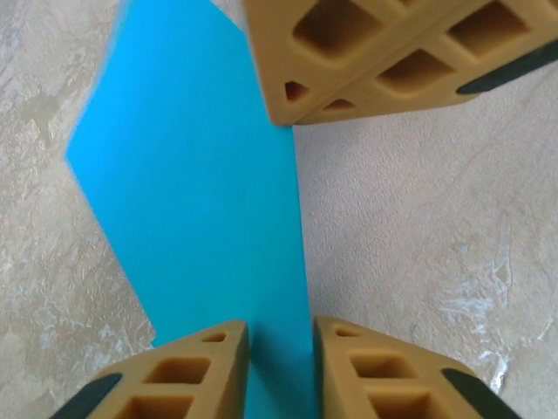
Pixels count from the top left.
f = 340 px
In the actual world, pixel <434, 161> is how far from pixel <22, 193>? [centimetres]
Around 21.3 centimetres, point to point.
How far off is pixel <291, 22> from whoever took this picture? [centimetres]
It's about 4.4 centimetres away.
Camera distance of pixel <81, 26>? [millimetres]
It's 224 millimetres away.
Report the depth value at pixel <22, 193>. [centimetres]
Close to 18.9 centimetres.
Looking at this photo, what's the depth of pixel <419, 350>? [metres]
That's 0.070 metres.
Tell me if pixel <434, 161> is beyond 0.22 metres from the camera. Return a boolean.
False
